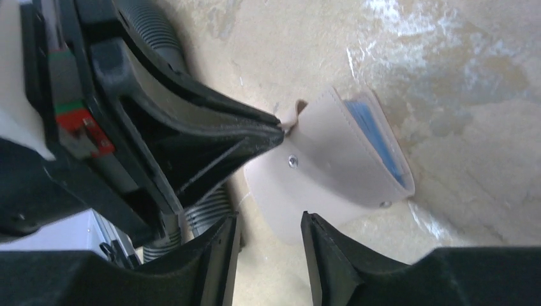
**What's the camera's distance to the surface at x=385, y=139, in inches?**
Depth: 6.7 in.

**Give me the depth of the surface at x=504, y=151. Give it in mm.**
Around 132 mm.

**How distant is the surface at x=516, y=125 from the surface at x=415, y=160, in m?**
My estimate is 0.048 m.

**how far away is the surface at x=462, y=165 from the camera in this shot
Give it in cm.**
It's 14.4 cm away.

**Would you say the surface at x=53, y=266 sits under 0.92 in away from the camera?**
Nope

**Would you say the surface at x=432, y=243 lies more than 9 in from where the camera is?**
Nope

